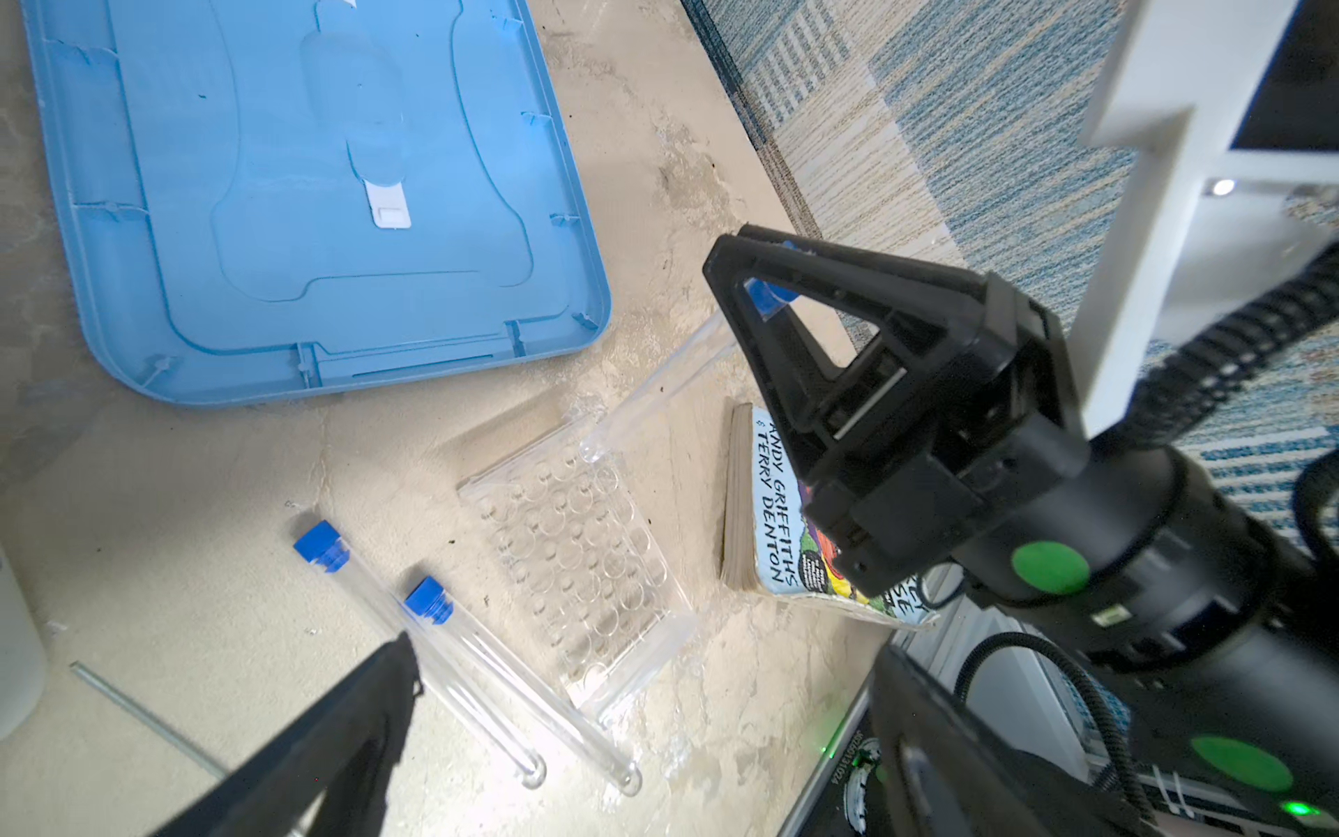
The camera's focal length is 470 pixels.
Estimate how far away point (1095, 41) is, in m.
0.332
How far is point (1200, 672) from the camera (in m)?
0.112
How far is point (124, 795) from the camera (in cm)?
17.1
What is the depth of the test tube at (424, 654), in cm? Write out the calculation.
True size ≈ 16.4 cm
Edge pixels: (308, 532), (543, 779)
Size in pixels = √((543 - 308)² + (779 - 532)²) = 341 px
Depth = focal length × true size / size in pixels = 470 × 16.4 / 341 = 22.6 cm
